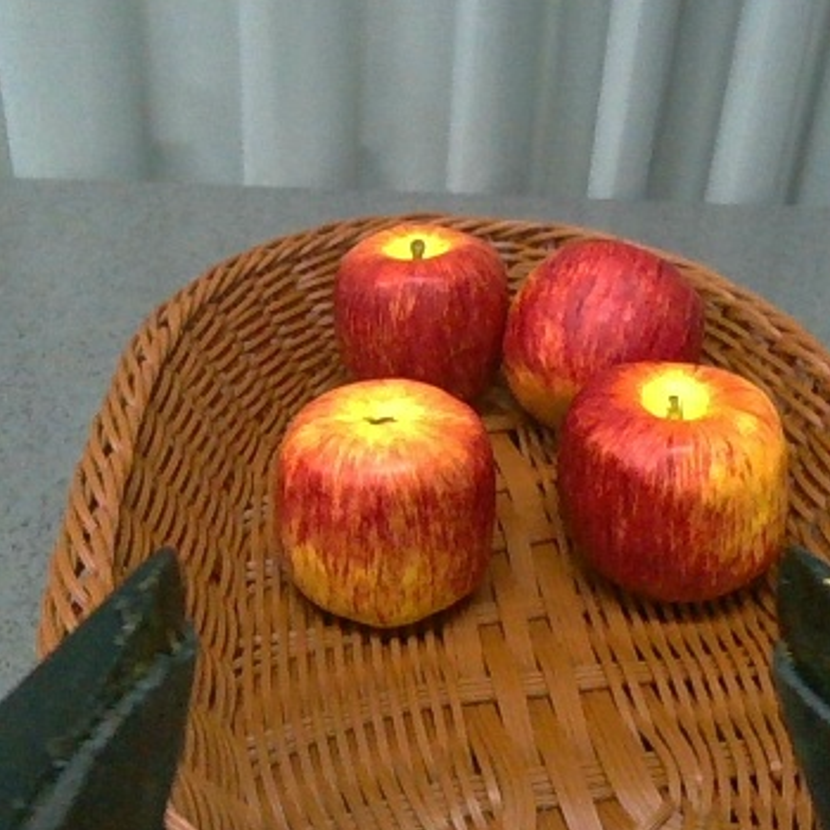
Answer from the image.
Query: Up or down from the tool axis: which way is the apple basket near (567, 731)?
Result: down
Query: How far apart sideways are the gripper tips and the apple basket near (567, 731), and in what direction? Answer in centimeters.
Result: 4.2 centimeters to the right
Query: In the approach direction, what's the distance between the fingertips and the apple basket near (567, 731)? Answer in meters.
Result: 0.092 meters
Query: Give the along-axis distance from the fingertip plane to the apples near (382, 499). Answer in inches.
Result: 4.8 inches
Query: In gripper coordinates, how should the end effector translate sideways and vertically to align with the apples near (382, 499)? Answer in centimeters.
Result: 0.7 centimeters to the left, 8.7 centimeters down
